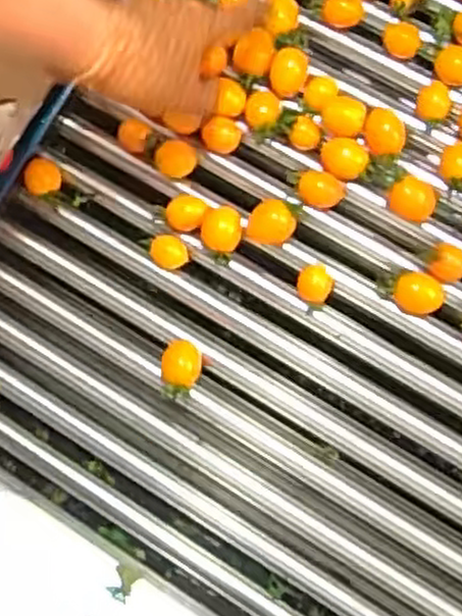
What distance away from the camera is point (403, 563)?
537 millimetres

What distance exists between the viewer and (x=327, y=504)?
21.53 inches

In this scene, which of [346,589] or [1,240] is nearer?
[346,589]

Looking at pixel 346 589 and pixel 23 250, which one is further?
pixel 23 250

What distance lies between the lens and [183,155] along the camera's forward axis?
0.572m

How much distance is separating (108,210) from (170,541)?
0.245 metres

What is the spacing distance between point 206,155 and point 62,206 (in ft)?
0.383

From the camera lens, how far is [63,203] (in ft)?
1.935

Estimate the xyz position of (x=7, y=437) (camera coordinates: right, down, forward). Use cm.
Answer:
(-16.5, 9.5, 57.6)

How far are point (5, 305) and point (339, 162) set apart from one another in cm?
27.1

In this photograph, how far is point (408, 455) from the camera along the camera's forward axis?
1.793 ft

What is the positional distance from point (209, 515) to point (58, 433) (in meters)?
0.126

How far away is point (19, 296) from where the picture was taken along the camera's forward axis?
590 millimetres

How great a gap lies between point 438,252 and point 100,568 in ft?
0.997

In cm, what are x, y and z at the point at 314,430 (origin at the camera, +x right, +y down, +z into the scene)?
(5.9, 8.7, 55.3)

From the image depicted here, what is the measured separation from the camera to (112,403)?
57.2 cm

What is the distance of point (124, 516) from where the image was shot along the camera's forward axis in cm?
55.8

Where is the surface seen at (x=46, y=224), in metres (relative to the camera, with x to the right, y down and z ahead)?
(-0.142, -0.064, 0.593)

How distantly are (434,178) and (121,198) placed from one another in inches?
9.11

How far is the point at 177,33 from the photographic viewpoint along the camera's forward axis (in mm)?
445
